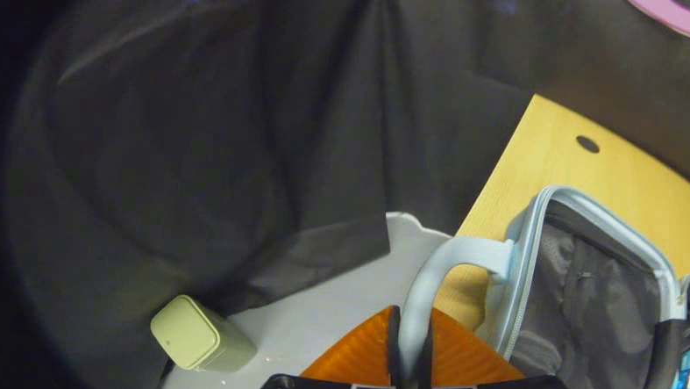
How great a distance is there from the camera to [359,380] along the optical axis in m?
0.07

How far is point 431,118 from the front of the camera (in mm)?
604

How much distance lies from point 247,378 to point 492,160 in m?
0.95

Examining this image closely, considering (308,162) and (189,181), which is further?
(308,162)

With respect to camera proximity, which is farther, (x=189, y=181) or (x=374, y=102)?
(x=374, y=102)

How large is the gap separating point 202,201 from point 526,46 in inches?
26.15

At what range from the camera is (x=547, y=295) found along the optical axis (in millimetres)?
176

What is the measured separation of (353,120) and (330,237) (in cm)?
34.7

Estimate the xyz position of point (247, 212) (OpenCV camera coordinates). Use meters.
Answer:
(-0.196, 0.040, 0.535)

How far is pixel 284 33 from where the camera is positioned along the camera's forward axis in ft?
1.19

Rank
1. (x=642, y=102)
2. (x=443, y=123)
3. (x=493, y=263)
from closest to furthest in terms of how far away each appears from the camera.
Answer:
1. (x=493, y=263)
2. (x=642, y=102)
3. (x=443, y=123)

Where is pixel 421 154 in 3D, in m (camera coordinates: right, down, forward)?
(0.192, -0.118, 0.690)

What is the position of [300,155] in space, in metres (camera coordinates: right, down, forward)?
(-0.092, -0.086, 0.555)

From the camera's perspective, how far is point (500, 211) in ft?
0.91

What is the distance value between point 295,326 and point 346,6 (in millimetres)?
878

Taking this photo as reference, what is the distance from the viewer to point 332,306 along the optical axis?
2.533 ft

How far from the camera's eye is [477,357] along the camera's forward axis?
0.261ft

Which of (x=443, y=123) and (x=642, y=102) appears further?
(x=443, y=123)

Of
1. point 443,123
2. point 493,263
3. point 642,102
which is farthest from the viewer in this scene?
point 443,123

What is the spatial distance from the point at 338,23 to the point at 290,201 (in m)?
0.41

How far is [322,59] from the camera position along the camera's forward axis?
17.29 inches

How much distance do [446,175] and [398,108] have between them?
0.827 ft

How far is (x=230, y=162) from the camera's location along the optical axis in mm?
444
